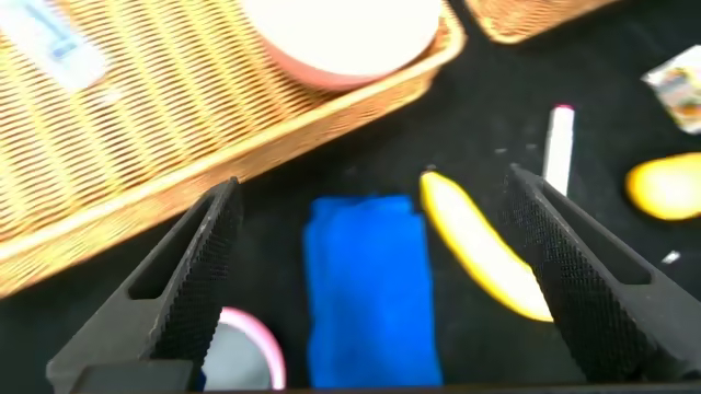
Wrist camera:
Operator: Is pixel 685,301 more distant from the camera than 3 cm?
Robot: yes
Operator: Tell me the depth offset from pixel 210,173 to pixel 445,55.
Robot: 4.4 cm
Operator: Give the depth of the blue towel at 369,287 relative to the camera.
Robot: 25.2 cm
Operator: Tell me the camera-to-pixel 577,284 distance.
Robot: 8.4 cm
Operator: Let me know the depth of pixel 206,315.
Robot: 9.1 cm
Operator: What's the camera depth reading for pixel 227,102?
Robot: 29.5 cm
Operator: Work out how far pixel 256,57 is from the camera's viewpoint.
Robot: 30.8 cm
